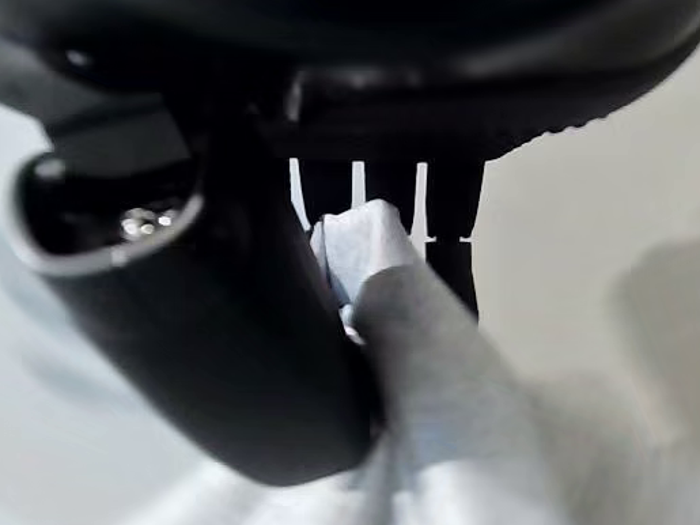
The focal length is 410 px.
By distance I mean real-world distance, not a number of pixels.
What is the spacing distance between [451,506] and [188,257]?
0.193ft

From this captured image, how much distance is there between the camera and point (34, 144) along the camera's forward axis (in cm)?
38.2

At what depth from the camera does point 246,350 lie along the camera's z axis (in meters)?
0.06

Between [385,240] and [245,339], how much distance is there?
0.144 feet

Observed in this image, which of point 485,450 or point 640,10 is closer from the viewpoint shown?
point 640,10

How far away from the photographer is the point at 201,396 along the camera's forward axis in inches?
2.64

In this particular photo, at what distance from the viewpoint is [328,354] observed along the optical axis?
7.2 centimetres

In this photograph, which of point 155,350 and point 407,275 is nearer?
point 155,350

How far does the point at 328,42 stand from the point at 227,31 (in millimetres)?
12

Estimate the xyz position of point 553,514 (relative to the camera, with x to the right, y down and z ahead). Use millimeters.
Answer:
(37, 45, 70)

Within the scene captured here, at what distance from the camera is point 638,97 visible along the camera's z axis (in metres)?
0.06

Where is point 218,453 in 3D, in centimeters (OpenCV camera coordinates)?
(-2.5, 3.6, 7.7)

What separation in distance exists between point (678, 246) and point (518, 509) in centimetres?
26.1

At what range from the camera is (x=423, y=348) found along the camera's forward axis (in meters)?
0.08

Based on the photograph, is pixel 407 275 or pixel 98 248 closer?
pixel 98 248

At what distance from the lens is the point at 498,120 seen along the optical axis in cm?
6.1

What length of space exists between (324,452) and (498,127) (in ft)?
0.21

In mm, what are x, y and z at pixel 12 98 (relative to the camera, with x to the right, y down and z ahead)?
(-40, -20, 52)

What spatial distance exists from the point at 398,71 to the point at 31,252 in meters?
0.05

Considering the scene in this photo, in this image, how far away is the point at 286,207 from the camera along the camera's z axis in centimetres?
6.3

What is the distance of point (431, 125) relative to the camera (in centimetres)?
6.1
